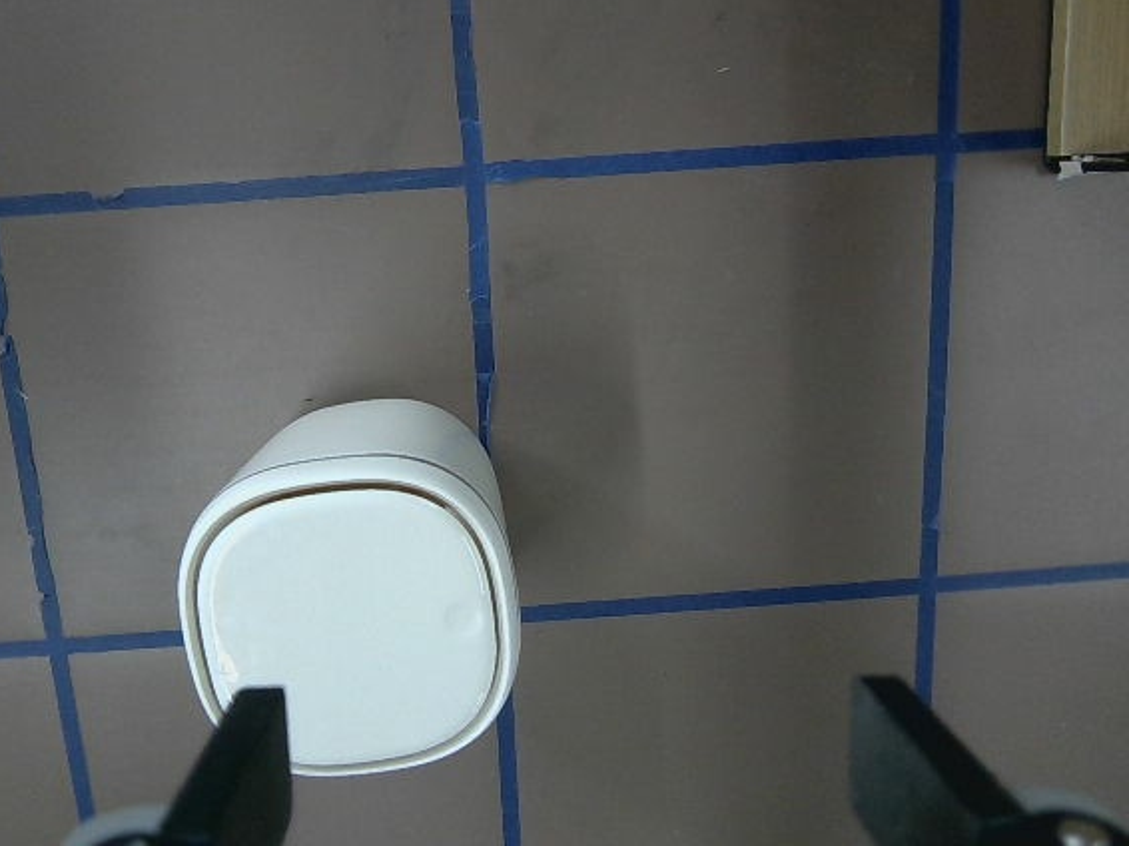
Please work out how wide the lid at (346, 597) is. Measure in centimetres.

Looks like 11.6 centimetres.

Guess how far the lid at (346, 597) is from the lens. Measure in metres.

That's 0.348 metres.

